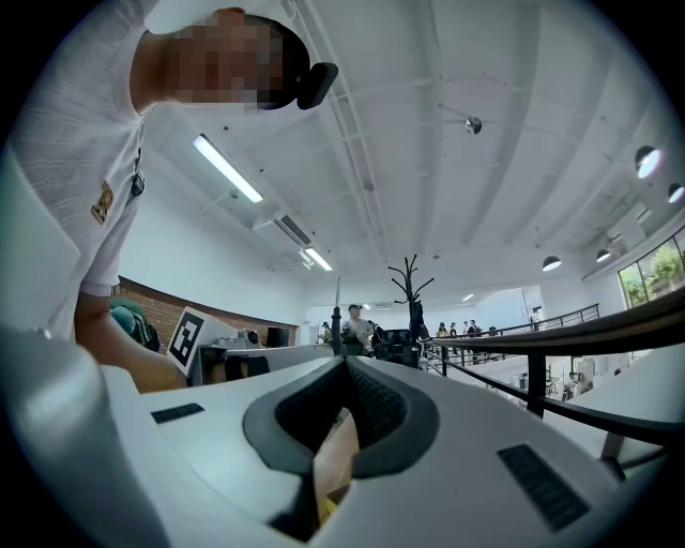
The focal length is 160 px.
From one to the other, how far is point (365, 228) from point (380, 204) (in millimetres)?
699

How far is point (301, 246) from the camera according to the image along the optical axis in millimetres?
3686

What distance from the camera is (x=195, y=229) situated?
2.64 meters

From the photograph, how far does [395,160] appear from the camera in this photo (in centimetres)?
223.5

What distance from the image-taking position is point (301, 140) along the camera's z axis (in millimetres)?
1956

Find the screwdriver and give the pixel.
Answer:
(336,311)

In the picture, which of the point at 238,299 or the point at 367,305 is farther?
the point at 367,305

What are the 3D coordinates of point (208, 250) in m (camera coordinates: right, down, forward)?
(-2.972, -0.569, 2.927)

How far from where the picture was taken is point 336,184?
2714mm

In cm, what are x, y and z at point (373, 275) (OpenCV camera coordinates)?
(98.5, -4.0, 535.8)

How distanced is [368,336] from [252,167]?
12.343 ft

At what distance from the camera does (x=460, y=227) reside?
345.8 centimetres

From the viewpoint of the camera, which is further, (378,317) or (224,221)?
(378,317)

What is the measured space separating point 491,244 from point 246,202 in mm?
6507

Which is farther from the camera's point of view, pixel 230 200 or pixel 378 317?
pixel 378 317

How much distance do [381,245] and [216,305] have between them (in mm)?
4384

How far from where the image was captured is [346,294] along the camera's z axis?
543.6 centimetres

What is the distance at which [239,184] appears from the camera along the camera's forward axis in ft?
6.85
